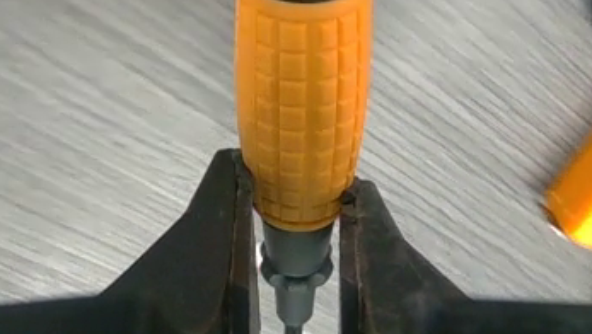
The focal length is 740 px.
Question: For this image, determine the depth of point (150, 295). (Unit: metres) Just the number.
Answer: 0.085

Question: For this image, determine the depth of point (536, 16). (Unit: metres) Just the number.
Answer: 0.182

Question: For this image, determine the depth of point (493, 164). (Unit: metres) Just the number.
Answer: 0.209

